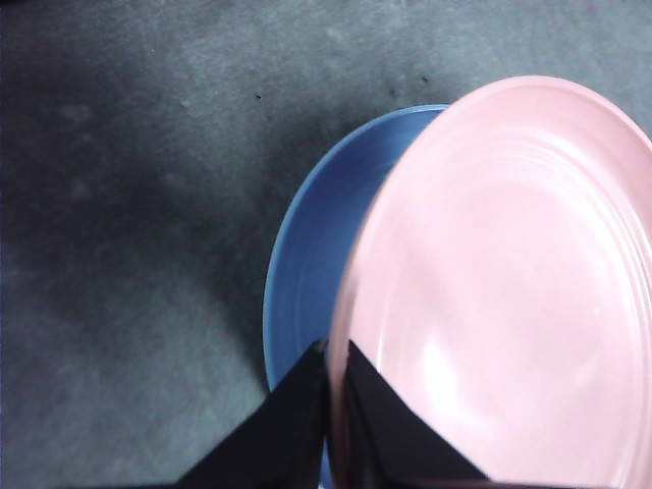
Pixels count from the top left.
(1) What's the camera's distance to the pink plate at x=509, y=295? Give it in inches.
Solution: around 6.8 in
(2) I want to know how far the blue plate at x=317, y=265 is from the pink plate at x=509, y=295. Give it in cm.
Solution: around 7.8 cm
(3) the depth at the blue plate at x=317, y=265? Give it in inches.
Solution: around 7.8 in
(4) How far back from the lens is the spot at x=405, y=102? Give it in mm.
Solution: around 247 mm
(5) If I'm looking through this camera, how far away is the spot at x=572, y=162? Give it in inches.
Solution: around 7.6 in
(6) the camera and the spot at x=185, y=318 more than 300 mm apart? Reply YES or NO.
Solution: NO
